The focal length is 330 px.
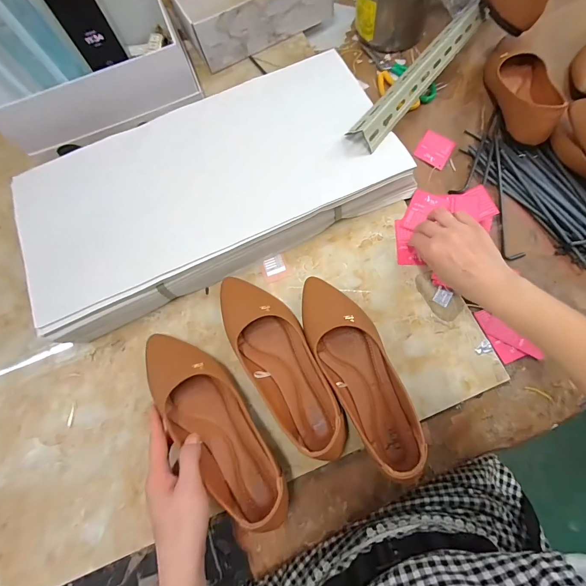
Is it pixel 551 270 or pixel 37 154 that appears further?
pixel 37 154

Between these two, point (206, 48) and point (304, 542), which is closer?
point (304, 542)

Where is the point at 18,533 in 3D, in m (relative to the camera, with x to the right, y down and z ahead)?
(-0.325, 0.284, 0.431)

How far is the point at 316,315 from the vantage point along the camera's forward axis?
0.428 metres

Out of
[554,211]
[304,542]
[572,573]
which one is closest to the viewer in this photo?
[572,573]

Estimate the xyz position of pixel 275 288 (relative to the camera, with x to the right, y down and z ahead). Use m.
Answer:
(-0.023, -0.009, 0.478)

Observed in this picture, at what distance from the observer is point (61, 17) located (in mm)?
542

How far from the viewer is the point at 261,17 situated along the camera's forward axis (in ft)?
1.835

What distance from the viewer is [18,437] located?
460 millimetres

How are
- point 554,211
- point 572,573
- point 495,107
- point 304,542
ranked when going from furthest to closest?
1. point 495,107
2. point 554,211
3. point 304,542
4. point 572,573

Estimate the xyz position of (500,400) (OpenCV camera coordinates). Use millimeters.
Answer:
(265, 136, 407)

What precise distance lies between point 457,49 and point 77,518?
859 mm

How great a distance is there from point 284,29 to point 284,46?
0.031 meters

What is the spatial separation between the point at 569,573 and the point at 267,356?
330 mm

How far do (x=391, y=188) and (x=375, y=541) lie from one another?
45.0 centimetres

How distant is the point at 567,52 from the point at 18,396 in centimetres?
110.3

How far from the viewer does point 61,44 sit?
1.847 ft

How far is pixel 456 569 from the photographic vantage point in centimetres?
26.2

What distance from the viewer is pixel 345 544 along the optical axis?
0.419 metres

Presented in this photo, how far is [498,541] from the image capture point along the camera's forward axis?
1.236ft

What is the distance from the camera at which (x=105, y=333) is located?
0.485 meters

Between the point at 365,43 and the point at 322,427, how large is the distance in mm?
692

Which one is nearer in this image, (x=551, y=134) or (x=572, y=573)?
(x=572, y=573)
